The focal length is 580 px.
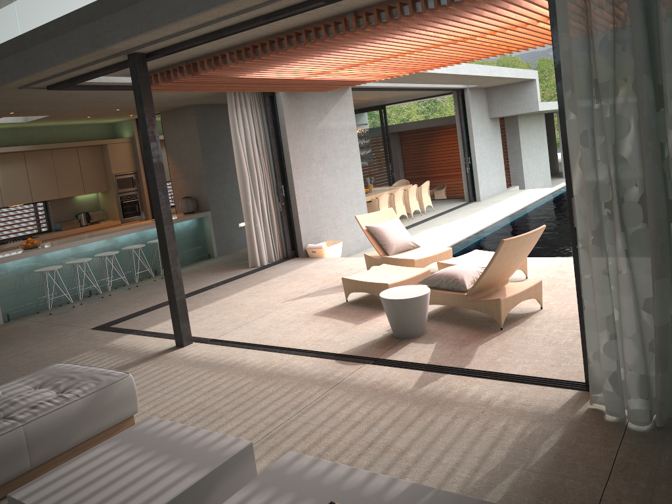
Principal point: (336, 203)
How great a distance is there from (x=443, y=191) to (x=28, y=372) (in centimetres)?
1649

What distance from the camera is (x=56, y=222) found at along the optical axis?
11428mm

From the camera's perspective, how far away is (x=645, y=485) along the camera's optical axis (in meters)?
2.76

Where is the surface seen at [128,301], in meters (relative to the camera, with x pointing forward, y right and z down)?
(8.35, -2.98, 1.41)

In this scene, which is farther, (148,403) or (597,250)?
(148,403)

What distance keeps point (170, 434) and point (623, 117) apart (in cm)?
318

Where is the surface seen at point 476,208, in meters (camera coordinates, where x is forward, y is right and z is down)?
(15.43, 3.75, 0.13)

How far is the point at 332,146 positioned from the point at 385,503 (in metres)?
8.72

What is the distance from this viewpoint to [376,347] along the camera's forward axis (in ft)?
17.0

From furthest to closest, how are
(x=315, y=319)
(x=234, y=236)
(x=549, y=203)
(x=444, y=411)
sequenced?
(x=549, y=203) > (x=234, y=236) > (x=315, y=319) > (x=444, y=411)

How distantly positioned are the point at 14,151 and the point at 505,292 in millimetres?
9026

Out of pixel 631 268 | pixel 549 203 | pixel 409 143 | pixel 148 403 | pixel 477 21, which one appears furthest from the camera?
pixel 409 143

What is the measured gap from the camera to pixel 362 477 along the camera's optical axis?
8.90 feet

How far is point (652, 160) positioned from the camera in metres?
3.06

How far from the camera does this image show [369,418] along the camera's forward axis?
3.81 metres

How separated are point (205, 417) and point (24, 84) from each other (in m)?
4.47

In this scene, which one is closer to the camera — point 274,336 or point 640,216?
point 640,216

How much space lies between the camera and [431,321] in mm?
5663

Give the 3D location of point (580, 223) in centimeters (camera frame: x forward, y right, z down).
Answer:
(344, 145, 12)

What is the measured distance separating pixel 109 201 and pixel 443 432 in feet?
33.3

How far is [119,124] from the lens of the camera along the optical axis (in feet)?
40.6

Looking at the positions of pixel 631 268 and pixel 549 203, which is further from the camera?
pixel 549 203

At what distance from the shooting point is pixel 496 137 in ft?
59.3
